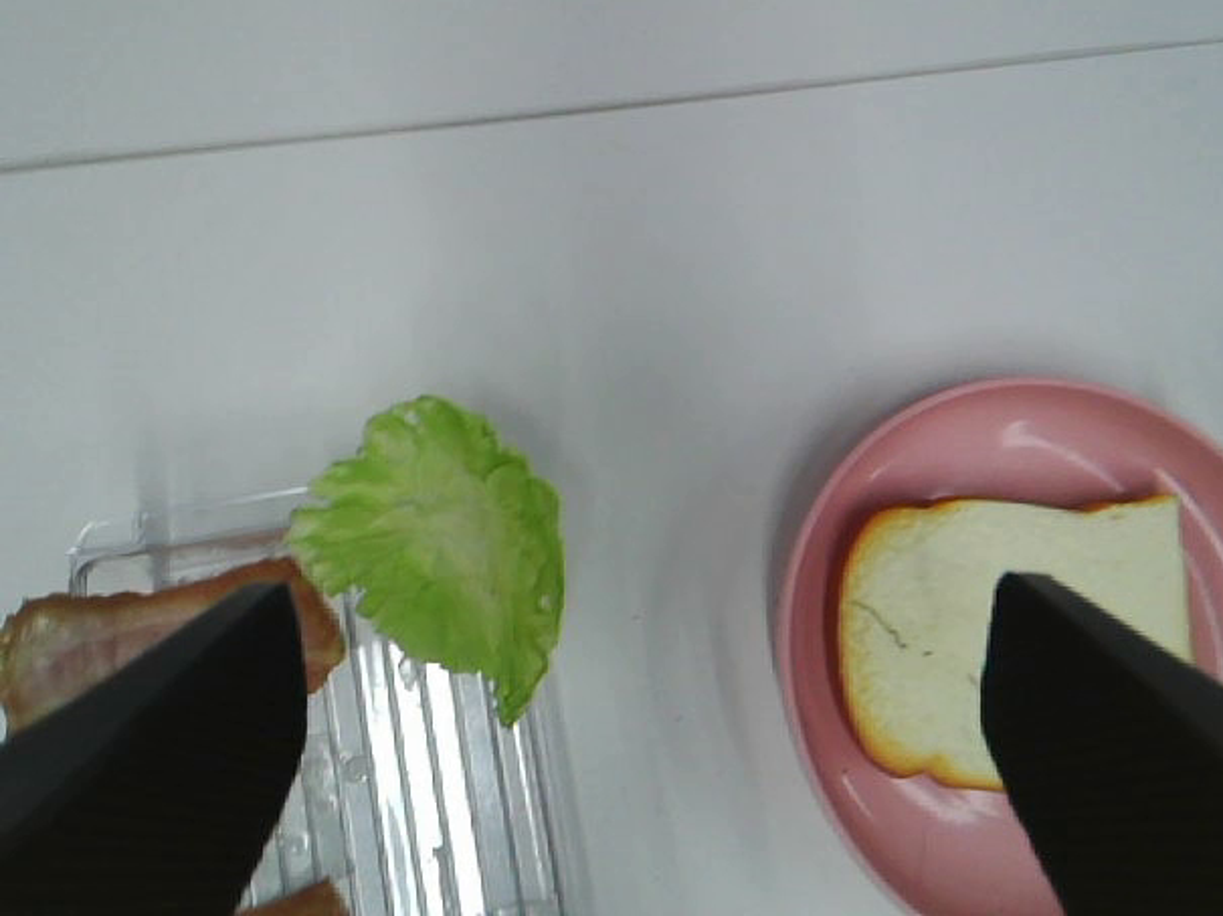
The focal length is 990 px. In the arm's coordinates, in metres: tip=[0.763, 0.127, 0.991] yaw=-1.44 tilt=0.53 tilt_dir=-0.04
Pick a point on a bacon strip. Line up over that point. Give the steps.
Bacon strip: pixel (65, 642)
Where the gripper would land: (570, 588)
Offset right in the picture ≈ -0.145 m
Offset up in the picture ≈ -0.017 m
Picture right, in the arm's axes = (cos(yaw), sin(yaw)) = (cos(-1.44), sin(-1.44)) = (0.130, -0.991)
Picture up, in the arm's axes = (-sin(yaw), cos(yaw)) = (0.991, 0.130)
Move = offset right · picture right + offset up · picture up = -0.145 · (0.130, -0.991) + (-0.017) · (0.991, 0.130) = (-0.036, 0.141) m
New position = tip + move = (0.763, 0.127) + (-0.036, 0.141) = (0.727, 0.268) m
Length of the move = √((-0.036)² + 0.141²) = 0.146 m
Lined up already (within 0.02 m)? 0.146 ≥ 0.02, so no
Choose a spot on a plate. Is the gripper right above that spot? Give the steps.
Plate: pixel (1048, 441)
Where the gripper would land: (570, 588)
Offset right in the picture ≈ 0.188 m
Offset up in the picture ≈ 0.056 m
Picture right, in the arm's axes = (cos(yaw), sin(yaw)) = (cos(-1.44), sin(-1.44)) = (0.130, -0.991)
Picture up, in the arm's axes = (-sin(yaw), cos(yaw)) = (0.991, 0.130)
Move = offset right · picture right + offset up · picture up = 0.188 · (0.130, -0.991) + 0.056 · (0.991, 0.130) = (0.080, -0.179) m
New position = tip + move = (0.763, 0.127) + (0.080, -0.179) = (0.843, -0.052) m
Length of the move = √(0.080² + (-0.179)²) = 0.196 m
Lined up (within 0.02 m)? 0.196 ≥ 0.02, so no
